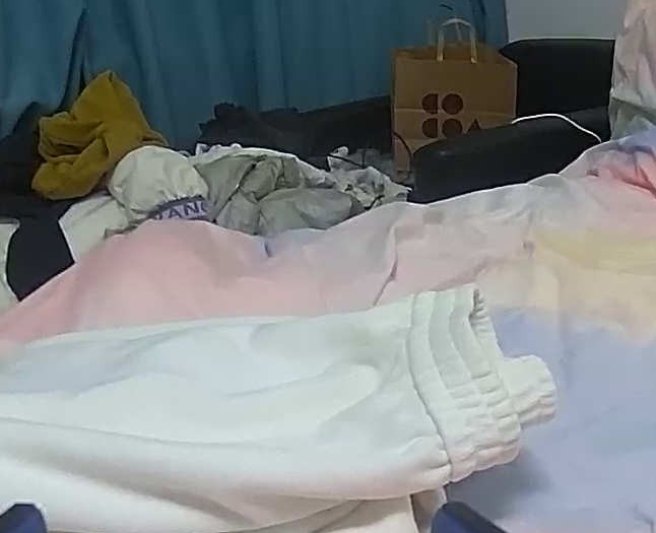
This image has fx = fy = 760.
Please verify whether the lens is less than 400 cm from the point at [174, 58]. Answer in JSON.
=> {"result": true}
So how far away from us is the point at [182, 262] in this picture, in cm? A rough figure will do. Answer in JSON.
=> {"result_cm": 74}
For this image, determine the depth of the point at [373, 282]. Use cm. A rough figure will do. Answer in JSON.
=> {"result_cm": 72}
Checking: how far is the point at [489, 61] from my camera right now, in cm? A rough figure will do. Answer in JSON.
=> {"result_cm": 182}
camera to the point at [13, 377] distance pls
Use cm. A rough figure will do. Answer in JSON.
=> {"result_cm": 60}
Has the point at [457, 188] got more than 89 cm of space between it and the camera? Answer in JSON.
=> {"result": true}
